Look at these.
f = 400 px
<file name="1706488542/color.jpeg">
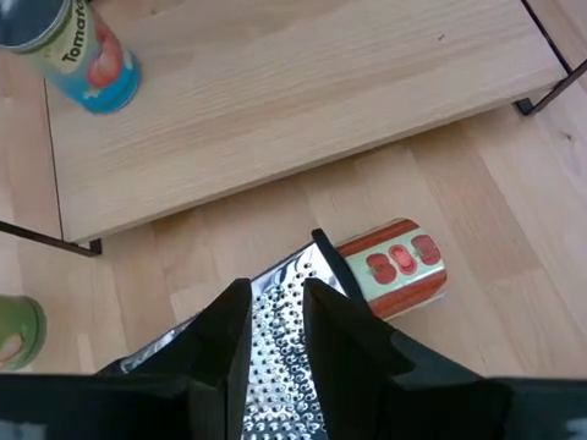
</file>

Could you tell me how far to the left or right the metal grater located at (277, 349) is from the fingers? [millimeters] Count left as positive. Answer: -14
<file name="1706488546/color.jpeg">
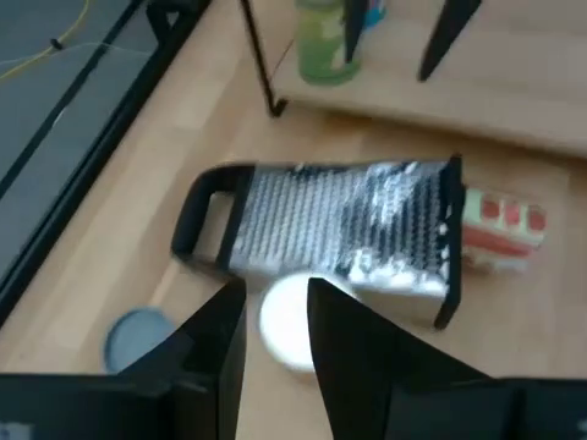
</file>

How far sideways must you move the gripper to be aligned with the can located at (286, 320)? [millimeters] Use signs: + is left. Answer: -21
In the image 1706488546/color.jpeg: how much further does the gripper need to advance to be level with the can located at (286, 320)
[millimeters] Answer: 128
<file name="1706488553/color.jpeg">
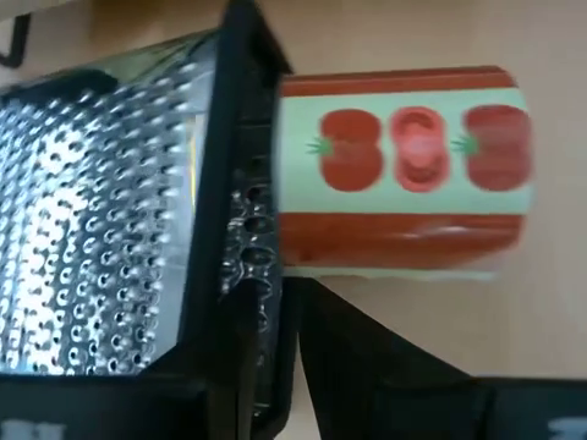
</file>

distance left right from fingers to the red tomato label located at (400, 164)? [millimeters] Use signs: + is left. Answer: -26
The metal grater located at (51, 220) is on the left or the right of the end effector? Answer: left
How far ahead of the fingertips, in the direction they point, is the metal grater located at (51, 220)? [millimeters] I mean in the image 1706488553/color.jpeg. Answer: 21
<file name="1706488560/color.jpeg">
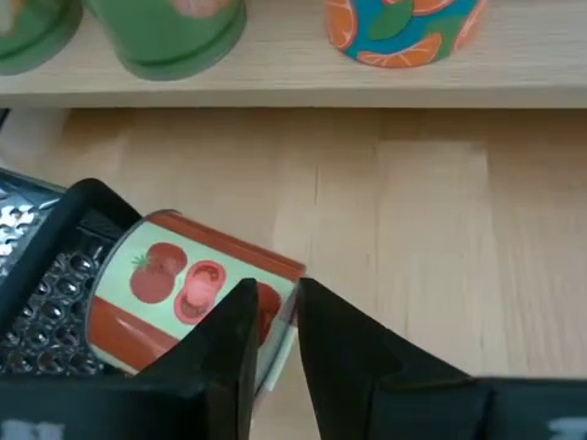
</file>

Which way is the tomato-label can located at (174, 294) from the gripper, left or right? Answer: left
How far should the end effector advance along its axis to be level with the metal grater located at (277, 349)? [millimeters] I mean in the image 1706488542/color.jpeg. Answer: 110
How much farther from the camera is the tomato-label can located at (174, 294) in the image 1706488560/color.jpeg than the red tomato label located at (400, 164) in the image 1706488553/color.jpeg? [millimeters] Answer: 28
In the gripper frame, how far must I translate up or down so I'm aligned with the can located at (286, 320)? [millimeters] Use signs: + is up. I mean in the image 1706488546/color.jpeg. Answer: -94
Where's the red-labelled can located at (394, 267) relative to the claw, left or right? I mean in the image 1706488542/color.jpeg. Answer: right
